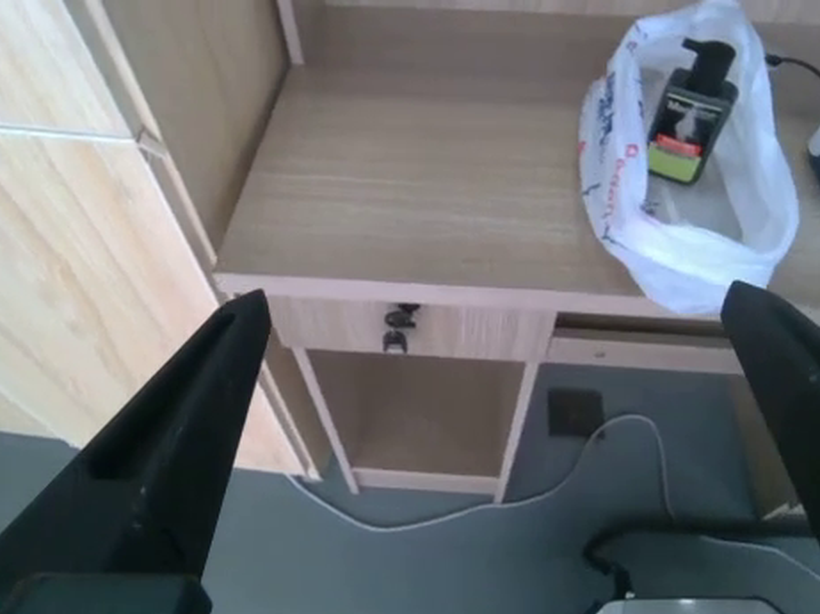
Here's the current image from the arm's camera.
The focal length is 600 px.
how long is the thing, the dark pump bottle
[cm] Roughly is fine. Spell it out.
thirteen centimetres

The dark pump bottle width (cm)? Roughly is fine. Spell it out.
six centimetres

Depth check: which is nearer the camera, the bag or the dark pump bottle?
the bag

